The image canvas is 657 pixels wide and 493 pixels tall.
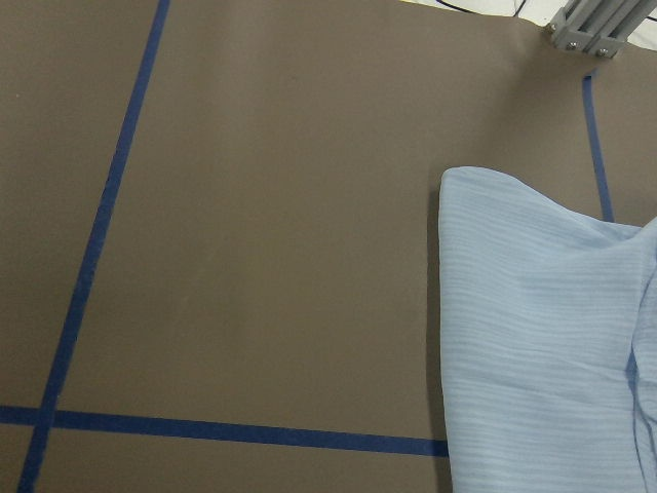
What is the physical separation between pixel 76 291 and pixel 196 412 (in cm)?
11.1

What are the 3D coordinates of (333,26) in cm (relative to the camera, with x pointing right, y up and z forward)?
(0.4, 20.3, 43.4)

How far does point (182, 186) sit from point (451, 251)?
20.5 cm

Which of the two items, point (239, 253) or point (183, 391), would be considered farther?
point (239, 253)

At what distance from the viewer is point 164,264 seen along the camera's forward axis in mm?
325

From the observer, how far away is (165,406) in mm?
291

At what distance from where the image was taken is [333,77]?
411mm

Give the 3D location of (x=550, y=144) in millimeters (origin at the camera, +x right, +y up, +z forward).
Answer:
(195, 93, 421)

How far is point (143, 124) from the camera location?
363 millimetres

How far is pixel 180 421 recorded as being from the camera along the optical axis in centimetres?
28.9

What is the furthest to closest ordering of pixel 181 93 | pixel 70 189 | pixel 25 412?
pixel 181 93 → pixel 70 189 → pixel 25 412

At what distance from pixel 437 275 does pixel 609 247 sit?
0.456ft

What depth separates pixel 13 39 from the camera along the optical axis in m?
0.374

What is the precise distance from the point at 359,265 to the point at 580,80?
0.985 ft

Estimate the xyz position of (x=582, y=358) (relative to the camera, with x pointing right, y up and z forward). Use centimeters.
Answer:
(18.4, -8.0, 34.6)

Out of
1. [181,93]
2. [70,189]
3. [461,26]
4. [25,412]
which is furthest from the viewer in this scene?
[461,26]

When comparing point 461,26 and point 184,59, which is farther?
point 461,26

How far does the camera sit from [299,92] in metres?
0.398

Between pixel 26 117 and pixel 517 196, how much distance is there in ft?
1.252

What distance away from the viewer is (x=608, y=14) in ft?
1.407

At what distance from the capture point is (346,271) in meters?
0.344

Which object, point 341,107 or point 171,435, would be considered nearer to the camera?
point 171,435

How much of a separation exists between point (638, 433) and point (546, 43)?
0.359m
